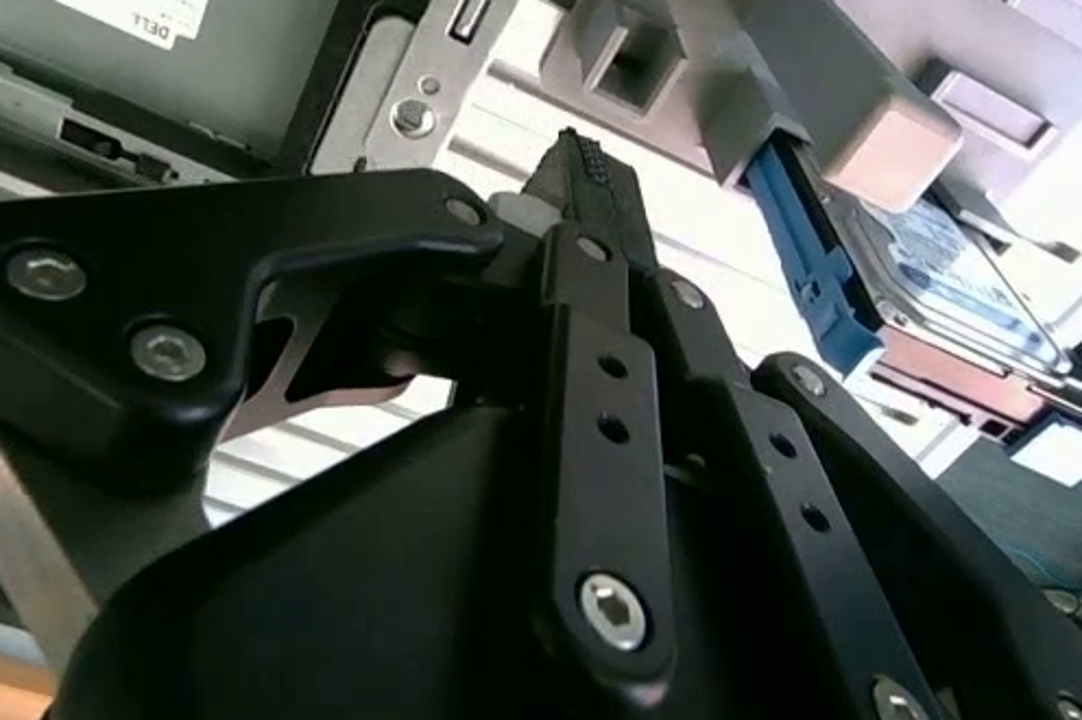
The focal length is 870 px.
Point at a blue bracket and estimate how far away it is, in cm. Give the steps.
Pixel: (816, 271)
Edges: (784, 269), (835, 248)
Size in the image = √((835 − 784)² + (269 − 248)²) = 55 px
True size ≈ 1.8 cm
Depth = focal length × true size ÷ size in the image = 870 × 1.8 ÷ 55 = 28.5 cm
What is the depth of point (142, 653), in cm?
5.4
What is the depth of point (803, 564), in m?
0.08
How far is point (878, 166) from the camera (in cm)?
22.5
